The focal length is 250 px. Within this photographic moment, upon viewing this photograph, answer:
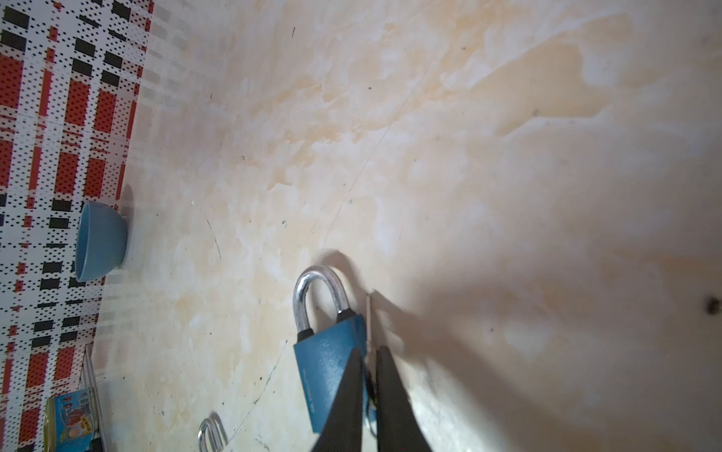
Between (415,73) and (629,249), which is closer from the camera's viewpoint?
(629,249)

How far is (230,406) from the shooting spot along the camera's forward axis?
0.620ft

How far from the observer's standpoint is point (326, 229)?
5.69 inches

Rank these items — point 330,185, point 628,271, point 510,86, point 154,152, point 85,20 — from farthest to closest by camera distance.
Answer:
1. point 85,20
2. point 154,152
3. point 330,185
4. point 510,86
5. point 628,271

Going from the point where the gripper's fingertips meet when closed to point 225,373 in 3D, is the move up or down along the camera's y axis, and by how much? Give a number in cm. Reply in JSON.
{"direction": "down", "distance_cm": 6.1}

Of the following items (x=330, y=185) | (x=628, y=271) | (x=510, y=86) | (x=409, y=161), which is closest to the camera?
(x=628, y=271)

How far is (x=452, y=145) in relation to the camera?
4.16 inches

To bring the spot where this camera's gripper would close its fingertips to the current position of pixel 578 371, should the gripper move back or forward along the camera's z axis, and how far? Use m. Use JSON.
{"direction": "back", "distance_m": 0.017}

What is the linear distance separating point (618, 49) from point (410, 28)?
8.1 centimetres

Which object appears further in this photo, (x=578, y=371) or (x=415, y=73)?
(x=415, y=73)

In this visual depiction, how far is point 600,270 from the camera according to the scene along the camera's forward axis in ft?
0.249

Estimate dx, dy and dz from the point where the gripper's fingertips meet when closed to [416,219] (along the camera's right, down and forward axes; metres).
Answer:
(0.023, -0.051, 0.018)

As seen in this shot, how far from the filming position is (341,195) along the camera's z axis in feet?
0.459

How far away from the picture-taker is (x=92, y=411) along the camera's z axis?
0.421 meters

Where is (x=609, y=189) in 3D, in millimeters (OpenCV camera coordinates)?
(74, -9, 76)

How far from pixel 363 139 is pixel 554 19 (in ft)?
0.280

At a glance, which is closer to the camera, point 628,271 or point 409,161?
point 628,271

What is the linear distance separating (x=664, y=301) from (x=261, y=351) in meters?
0.194

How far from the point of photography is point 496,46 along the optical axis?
99 millimetres

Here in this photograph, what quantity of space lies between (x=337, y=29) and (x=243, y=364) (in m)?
0.220

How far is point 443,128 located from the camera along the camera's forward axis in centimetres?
10.8

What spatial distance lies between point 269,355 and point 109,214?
1.338 ft

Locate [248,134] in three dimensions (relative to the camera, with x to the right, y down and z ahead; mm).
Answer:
(-95, -66, 205)

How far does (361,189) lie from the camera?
132 mm

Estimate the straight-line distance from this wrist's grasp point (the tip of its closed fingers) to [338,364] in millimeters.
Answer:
22

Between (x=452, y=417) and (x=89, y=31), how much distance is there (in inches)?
27.36

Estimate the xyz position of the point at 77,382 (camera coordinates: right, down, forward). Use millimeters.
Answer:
(-611, 320, 535)
